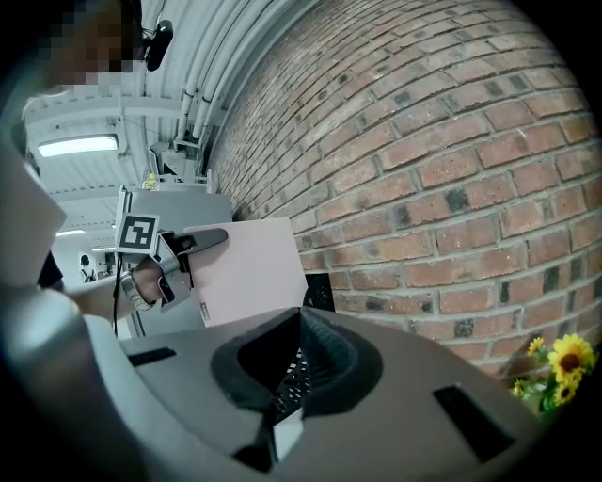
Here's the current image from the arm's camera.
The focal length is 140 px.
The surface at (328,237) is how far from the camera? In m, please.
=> approximately 0.363 metres
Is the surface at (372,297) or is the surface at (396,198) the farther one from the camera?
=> the surface at (372,297)
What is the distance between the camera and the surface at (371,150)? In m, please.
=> approximately 0.257 metres
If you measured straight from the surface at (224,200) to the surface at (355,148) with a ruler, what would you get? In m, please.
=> approximately 0.659 metres
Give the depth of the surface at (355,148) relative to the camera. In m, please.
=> approximately 0.282 metres
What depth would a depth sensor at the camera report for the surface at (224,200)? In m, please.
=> approximately 0.680 metres
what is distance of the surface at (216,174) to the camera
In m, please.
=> approximately 1.219 metres
